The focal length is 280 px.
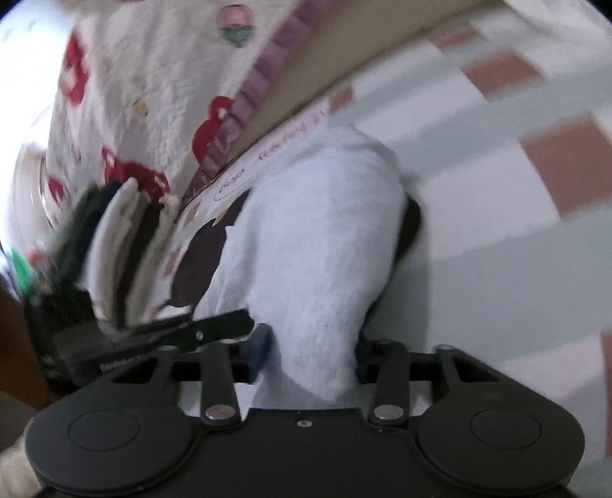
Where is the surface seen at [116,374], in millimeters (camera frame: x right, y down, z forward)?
(-54, 32, 64)

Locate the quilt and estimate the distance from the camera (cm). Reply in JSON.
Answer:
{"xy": [153, 77], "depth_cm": 39.5}

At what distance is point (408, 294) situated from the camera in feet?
0.48

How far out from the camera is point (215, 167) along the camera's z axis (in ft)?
1.92

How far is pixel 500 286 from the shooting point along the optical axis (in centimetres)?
11.1

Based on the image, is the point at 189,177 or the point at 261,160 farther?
the point at 189,177

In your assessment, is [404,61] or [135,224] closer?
[404,61]

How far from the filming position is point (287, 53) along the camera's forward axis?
0.37 metres

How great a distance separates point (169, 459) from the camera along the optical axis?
0.126ft

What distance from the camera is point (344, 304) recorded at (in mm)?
111

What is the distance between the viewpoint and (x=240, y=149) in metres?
0.54

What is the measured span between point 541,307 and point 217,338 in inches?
7.35

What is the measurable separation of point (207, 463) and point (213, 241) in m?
0.40

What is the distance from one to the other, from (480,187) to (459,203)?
0.70 inches

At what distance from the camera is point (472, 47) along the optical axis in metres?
0.20

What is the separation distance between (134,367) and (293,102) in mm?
494

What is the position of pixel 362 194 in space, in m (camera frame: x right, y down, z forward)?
(0.029, -0.034, 0.135)

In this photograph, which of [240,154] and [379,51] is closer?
[379,51]
